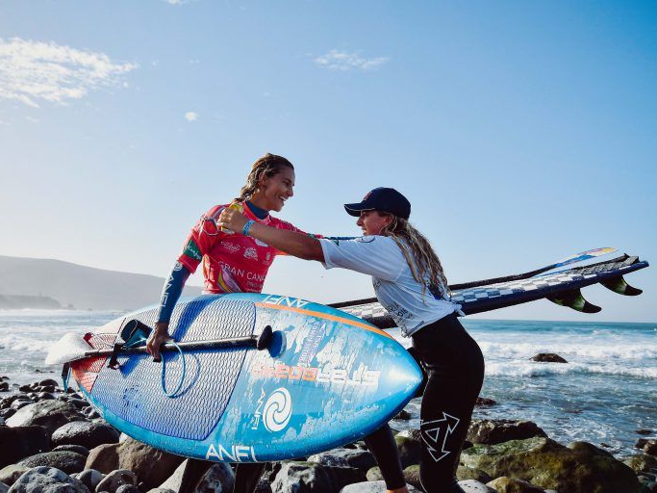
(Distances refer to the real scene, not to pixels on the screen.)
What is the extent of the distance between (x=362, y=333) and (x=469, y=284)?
81.6 inches

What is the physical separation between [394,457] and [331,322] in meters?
0.80

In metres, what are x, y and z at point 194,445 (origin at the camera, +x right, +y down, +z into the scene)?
(-0.81, 1.21, 2.93)

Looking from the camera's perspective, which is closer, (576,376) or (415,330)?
(415,330)

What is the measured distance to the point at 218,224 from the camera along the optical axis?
2641mm

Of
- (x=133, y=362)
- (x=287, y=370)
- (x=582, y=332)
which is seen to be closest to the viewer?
(x=287, y=370)

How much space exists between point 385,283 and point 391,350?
35 cm

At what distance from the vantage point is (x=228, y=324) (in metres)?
3.24

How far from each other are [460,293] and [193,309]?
219cm

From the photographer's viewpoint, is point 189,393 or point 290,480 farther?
point 290,480

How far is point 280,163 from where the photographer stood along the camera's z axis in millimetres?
3343

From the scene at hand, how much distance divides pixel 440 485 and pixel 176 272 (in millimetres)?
2011

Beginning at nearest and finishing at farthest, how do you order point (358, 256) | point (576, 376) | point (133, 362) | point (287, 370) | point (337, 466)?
1. point (358, 256)
2. point (287, 370)
3. point (133, 362)
4. point (337, 466)
5. point (576, 376)

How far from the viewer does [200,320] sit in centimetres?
340

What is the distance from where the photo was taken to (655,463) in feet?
19.8

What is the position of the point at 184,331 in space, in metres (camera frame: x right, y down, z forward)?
(-1.02, 0.60, 3.40)

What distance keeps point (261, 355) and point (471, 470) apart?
3394mm

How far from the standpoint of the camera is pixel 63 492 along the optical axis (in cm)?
332

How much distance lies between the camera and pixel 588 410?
935 centimetres

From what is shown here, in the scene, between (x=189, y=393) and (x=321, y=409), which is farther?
(x=189, y=393)

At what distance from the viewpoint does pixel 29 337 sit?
25327mm

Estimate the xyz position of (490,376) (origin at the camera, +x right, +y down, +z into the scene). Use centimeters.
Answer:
(470, 377, 1421)

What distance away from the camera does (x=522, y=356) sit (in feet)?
68.4
